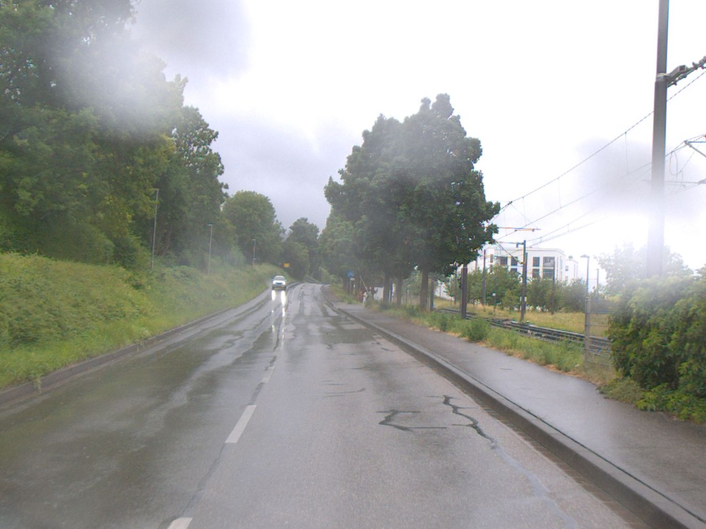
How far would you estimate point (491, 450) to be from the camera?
8957mm

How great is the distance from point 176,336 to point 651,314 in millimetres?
19747

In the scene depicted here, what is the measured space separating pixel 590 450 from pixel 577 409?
2.60m

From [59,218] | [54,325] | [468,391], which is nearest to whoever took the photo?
[468,391]

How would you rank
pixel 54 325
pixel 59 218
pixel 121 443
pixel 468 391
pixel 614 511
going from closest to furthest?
pixel 614 511 → pixel 121 443 → pixel 468 391 → pixel 54 325 → pixel 59 218

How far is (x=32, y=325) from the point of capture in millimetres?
16856

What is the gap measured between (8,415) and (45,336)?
4.90 m

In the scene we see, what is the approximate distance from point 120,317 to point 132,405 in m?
13.8

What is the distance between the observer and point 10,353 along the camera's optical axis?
14.7m

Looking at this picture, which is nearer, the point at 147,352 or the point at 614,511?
the point at 614,511

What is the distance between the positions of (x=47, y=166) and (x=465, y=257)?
19078mm

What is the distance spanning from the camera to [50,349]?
16.7 metres

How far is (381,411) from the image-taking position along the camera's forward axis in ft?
37.8

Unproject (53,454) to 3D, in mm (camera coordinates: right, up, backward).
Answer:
(-2775, -1682, -8507)

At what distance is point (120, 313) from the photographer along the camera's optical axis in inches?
1001

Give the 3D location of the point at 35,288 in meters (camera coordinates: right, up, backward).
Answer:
(-6.24, -0.46, -18.09)

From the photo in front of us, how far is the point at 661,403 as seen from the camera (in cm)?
1085

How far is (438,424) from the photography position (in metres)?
10.7

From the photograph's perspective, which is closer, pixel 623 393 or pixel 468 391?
pixel 623 393

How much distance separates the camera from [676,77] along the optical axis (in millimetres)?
15904

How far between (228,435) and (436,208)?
33563mm

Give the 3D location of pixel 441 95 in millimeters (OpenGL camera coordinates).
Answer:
(4271, 7740, -44194)
